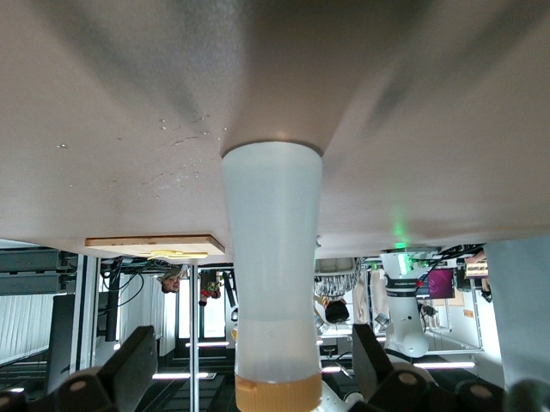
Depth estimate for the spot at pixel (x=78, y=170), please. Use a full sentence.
The spot at pixel (x=78, y=170) sits 24.6 centimetres from the camera.

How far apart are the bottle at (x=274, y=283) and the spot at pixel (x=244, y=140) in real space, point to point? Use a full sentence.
The bottle at (x=274, y=283) and the spot at pixel (x=244, y=140) are 8.9 centimetres apart.

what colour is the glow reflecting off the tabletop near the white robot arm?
green

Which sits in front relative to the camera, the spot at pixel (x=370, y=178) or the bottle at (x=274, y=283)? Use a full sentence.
For the spot at pixel (x=370, y=178) versus the bottle at (x=274, y=283), closer to the camera is the bottle at (x=274, y=283).

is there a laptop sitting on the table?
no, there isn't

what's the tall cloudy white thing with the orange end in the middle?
a plastic bottle

